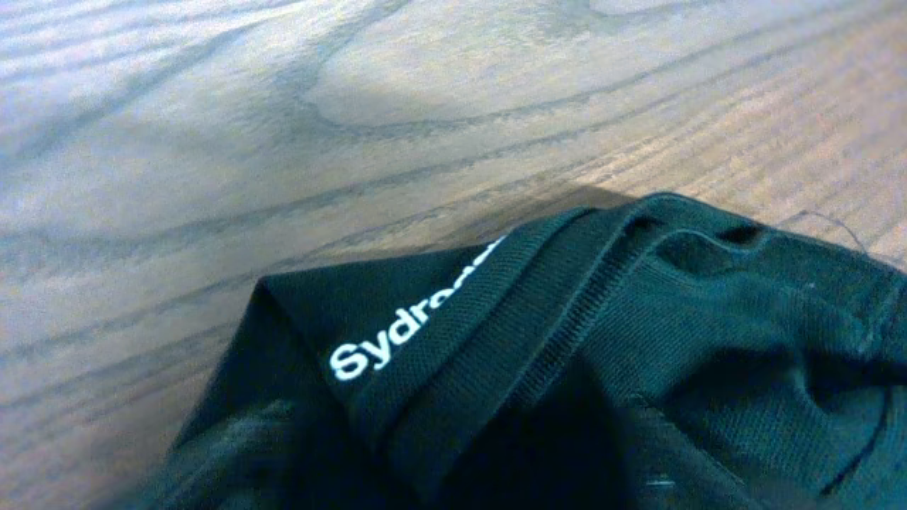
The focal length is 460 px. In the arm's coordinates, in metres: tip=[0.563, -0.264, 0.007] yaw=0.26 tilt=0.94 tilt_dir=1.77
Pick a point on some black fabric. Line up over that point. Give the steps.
Black fabric: at (641, 356)
Where the gripper would land: (452, 417)
Gap right in the picture: about 0.042 m
Gap up in the picture: about 0.015 m
Picture right, in the arm's axes = (cos(yaw), sin(yaw)) = (cos(0.26), sin(0.26)) = (0.966, 0.257)
Picture up, in the arm's axes = (-sin(yaw), cos(yaw)) = (-0.257, 0.966)
Move = gap right * picture right + gap up * picture up = 0.042 * (0.966, 0.257) + 0.015 * (-0.257, 0.966) = (0.037, 0.025) m
New position = tip + move = (0.563, -0.264) + (0.037, 0.025) = (0.600, -0.239) m
Length of the move = sqrt(0.037^2 + 0.025^2) = 0.045 m
Lined up already (within 0.02 m)? 0.045 >= 0.02, so no
